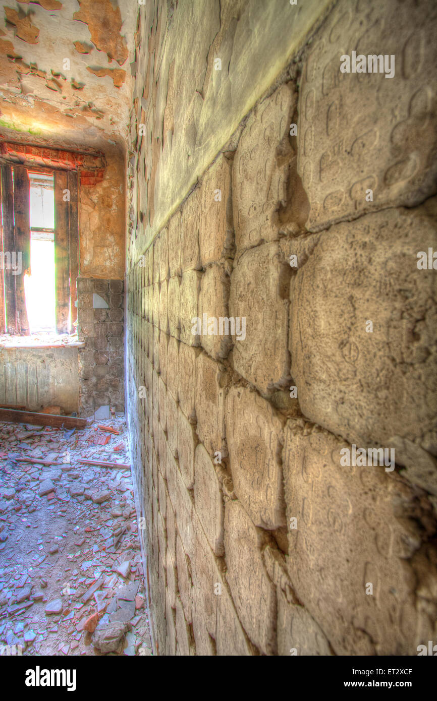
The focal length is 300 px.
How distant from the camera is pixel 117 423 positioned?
6.04 metres

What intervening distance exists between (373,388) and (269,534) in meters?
0.38

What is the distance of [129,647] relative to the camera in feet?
7.52

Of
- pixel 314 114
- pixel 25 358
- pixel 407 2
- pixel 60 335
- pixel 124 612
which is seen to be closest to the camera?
pixel 407 2

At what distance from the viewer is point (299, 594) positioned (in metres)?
0.46

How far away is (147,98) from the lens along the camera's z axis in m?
2.46

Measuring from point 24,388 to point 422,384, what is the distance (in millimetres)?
6715

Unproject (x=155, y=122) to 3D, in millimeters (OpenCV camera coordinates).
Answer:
(-410, -1490, 1980)

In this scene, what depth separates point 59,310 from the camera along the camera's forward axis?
6621 millimetres

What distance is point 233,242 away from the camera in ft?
2.25

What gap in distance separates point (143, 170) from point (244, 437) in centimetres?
301

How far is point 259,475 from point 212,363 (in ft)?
1.11

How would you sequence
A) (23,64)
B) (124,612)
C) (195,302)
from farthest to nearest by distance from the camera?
(23,64)
(124,612)
(195,302)

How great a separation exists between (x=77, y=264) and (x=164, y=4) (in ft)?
18.7

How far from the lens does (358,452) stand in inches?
13.8

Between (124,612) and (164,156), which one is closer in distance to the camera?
(164,156)

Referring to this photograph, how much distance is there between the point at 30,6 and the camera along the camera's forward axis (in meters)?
3.19

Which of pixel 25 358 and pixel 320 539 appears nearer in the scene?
pixel 320 539

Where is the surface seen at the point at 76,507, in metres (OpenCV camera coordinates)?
(-1.78, 1.96, 3.80)

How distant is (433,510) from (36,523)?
438cm

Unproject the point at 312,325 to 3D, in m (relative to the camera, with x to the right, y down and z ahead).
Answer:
(0.13, -0.03, 0.41)

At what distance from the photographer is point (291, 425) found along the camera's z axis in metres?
0.47

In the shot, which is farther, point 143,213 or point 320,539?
point 143,213
